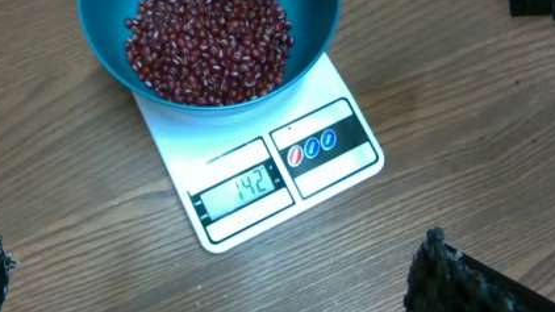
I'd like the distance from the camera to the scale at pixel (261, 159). 32.0 cm or so.
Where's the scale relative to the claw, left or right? Right, I think.
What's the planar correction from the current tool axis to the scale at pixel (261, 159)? It's 3.4 cm right and 10.3 cm down in the gripper's frame.
